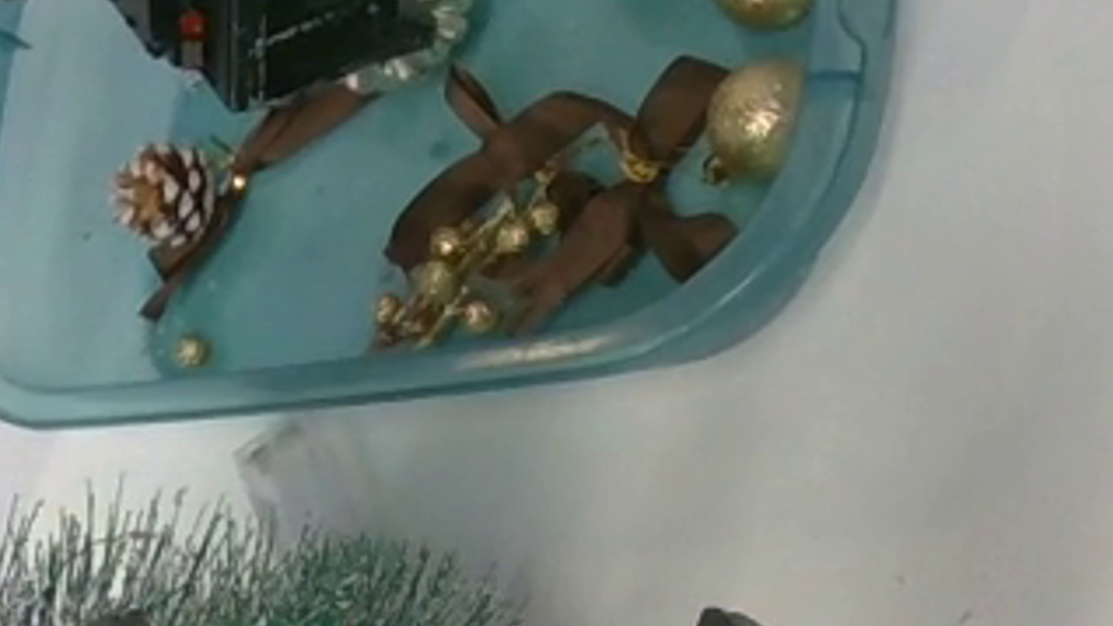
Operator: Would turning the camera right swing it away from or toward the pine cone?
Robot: away from
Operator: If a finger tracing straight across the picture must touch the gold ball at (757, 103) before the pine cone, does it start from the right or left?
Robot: right
